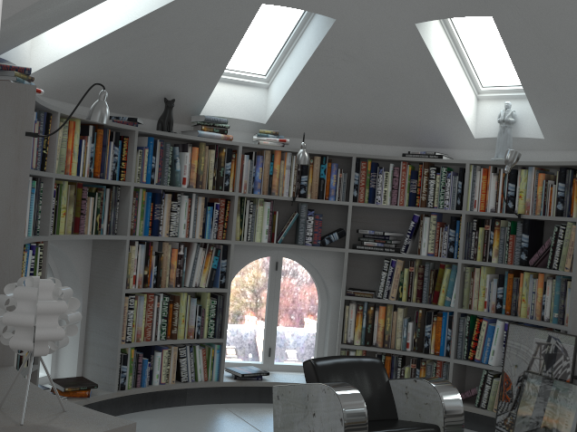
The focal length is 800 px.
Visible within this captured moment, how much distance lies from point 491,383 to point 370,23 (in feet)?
9.23

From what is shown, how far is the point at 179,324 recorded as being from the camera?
20.1 ft

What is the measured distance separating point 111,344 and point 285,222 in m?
1.82

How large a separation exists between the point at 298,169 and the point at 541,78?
79.3 inches

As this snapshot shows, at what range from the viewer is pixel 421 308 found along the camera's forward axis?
6.36 m

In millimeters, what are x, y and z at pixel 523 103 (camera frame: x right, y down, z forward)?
(1805, -866, 6172)

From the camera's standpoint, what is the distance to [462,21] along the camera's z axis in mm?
19819

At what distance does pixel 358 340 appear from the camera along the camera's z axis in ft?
21.2

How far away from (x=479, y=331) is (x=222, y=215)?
2.17 meters

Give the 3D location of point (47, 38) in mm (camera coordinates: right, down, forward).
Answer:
(-1462, -1080, 4888)

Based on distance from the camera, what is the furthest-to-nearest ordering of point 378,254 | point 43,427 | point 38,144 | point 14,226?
point 378,254 > point 38,144 > point 14,226 > point 43,427

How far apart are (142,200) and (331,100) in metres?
1.70

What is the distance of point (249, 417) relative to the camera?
19.6ft

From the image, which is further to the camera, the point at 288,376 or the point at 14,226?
the point at 288,376

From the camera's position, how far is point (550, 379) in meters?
5.53

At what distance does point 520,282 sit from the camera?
5971 mm

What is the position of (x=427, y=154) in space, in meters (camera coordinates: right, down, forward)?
(1.11, -0.49, 6.37)

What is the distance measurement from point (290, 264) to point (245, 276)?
204 cm

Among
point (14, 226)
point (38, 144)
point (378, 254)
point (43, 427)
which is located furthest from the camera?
point (378, 254)

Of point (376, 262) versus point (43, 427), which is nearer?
point (43, 427)

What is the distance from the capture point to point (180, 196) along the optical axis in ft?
20.1

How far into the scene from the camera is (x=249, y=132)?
6667 millimetres

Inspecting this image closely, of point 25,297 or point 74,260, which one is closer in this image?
point 25,297
